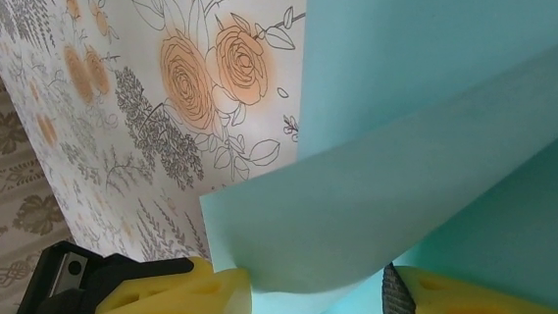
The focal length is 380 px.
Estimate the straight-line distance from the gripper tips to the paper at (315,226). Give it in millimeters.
15 millimeters
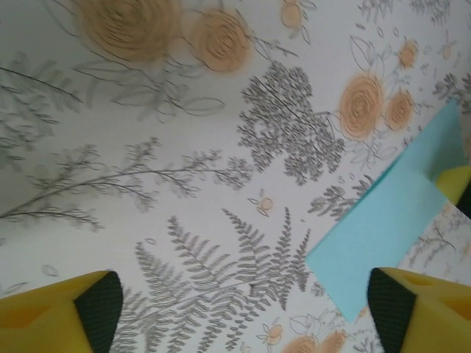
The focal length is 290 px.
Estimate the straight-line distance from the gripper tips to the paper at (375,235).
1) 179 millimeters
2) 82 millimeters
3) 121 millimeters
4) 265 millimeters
1)
